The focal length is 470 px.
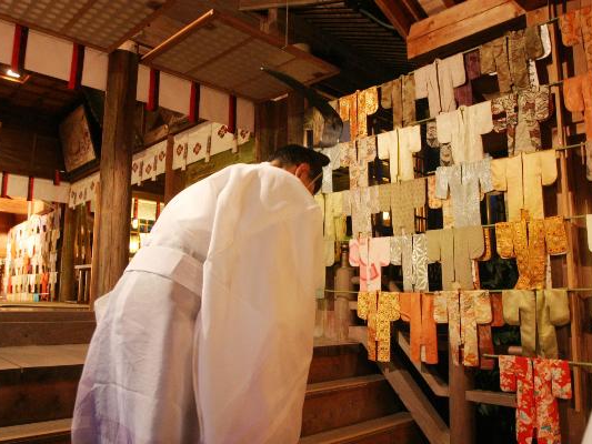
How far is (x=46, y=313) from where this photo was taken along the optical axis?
539 centimetres

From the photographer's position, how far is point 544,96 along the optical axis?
4.47 meters

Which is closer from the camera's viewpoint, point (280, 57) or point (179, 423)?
point (179, 423)

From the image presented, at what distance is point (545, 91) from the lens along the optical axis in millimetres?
4465

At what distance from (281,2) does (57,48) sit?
314cm

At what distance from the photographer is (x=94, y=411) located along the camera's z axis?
173 centimetres

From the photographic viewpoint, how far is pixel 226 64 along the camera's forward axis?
6.56 m

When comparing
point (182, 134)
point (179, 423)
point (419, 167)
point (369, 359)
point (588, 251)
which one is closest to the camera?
point (179, 423)

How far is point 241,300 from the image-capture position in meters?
1.65

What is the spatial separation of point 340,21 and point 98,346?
22.7 ft

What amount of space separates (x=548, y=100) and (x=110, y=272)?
5.77 meters

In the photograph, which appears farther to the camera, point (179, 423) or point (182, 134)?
point (182, 134)

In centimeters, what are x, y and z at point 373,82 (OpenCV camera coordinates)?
(144, -259, 871)

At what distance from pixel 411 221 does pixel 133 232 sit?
8.91m

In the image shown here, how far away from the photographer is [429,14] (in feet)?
19.7

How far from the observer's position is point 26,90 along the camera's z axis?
11571 mm

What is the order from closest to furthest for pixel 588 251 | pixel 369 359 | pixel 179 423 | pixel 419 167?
pixel 179 423 → pixel 588 251 → pixel 369 359 → pixel 419 167

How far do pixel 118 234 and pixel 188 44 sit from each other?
9.30ft

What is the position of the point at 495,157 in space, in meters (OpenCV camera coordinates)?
(2.72, -0.88, 6.37)

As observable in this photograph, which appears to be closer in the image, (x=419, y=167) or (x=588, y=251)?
(x=588, y=251)

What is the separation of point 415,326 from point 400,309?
27 cm

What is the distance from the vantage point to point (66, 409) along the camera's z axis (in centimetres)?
345

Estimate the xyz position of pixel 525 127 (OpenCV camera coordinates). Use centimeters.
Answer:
(224, -93, 456)
